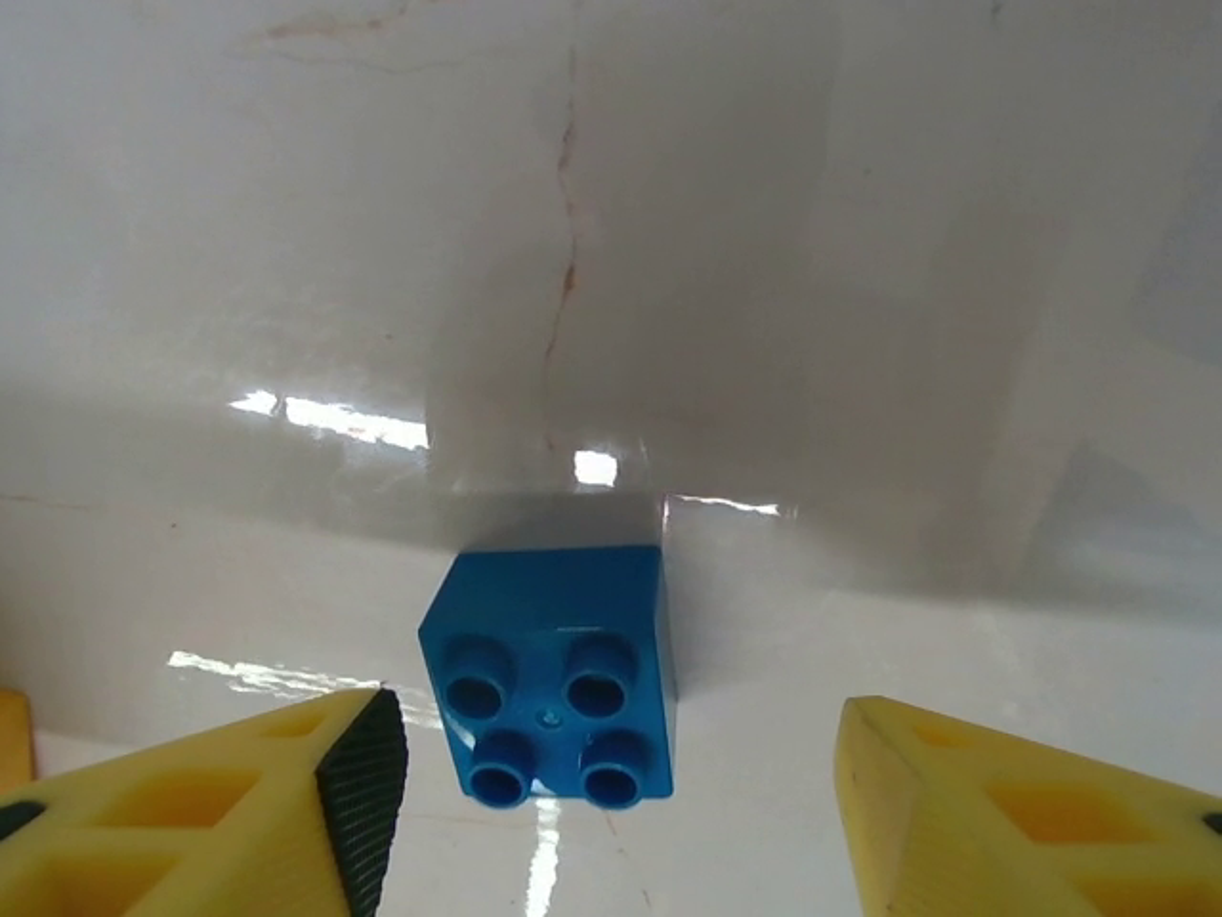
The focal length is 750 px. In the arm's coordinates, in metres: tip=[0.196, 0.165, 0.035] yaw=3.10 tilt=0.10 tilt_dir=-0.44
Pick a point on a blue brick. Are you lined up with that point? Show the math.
Blue brick: at (554, 669)
Spot straight below the gripper: (619, 713)
Offset right in the picture ≈ -0.008 m
Offset up in the picture ≈ 0.004 m
Picture right, in the arm's axes = (cos(yaw), sin(yaw)) = (cos(3.10), sin(3.10)) = (-0.999, 0.042)
Picture up, in the arm's axes = (-sin(yaw), cos(yaw)) = (-0.042, -0.999)
Move = offset right · picture right + offset up · picture up = -0.008 · (-0.999, 0.042) + 0.004 · (-0.042, -0.999) = (0.008, -0.004) m
Goal = tip + move = (0.196, 0.165) + (0.008, -0.004) = (0.204, 0.161) m
Distance to move = √(0.008² + (-0.004)²) = 0.009 m
Lined up (within 0.02 m)? 0.009 < 0.02, so yes
